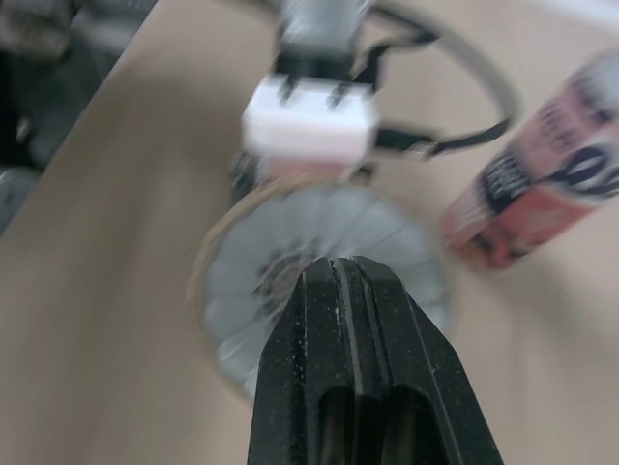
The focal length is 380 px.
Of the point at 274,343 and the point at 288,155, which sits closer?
the point at 274,343

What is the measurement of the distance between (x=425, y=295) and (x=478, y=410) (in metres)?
0.050

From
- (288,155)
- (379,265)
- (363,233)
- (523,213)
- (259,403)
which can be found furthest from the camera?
(523,213)

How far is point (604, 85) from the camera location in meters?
0.180

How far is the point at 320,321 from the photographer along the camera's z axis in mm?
65

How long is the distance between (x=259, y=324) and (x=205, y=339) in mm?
15

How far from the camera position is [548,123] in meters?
0.207

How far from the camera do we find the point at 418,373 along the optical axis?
0.191 ft

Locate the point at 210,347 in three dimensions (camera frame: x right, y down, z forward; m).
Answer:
(-0.027, 0.030, 0.101)

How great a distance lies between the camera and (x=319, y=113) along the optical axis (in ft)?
0.464

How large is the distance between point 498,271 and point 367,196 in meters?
0.213

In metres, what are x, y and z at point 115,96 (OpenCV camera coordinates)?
(-0.149, -0.105, 0.286)

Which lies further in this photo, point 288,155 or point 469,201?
point 469,201

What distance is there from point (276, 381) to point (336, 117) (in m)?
0.105

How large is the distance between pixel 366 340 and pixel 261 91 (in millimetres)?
122

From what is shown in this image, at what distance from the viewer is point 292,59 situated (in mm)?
182

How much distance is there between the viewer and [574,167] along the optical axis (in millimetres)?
198

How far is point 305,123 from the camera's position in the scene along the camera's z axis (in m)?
0.136

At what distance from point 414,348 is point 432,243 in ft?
0.164

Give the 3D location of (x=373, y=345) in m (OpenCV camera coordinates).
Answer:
(0.010, 0.018, 0.063)

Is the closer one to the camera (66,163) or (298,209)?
(298,209)

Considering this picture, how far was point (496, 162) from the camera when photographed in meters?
0.250

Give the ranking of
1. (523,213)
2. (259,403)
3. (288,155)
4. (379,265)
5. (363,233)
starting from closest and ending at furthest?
(259,403) < (379,265) < (363,233) < (288,155) < (523,213)
